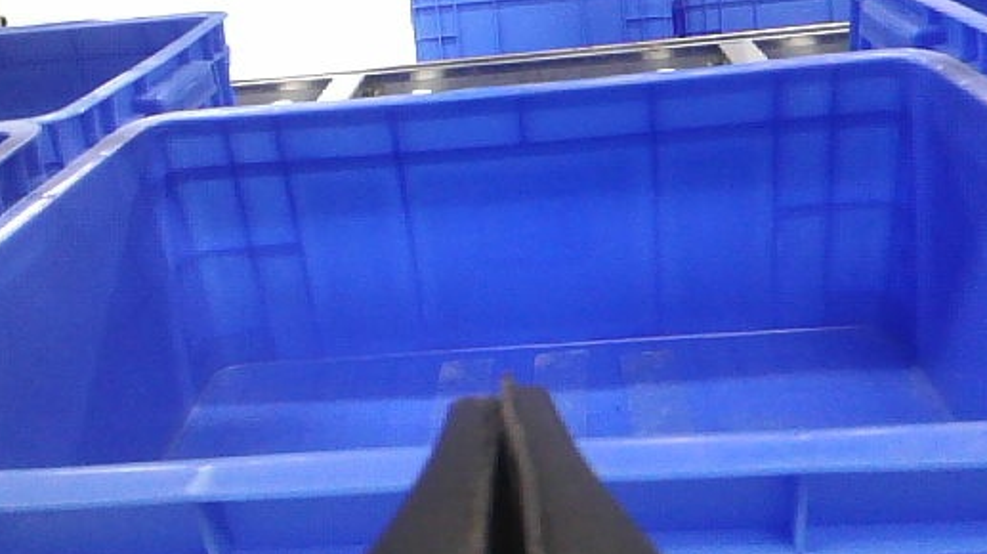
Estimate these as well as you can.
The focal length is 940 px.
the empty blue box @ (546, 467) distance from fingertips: 2.5 centimeters
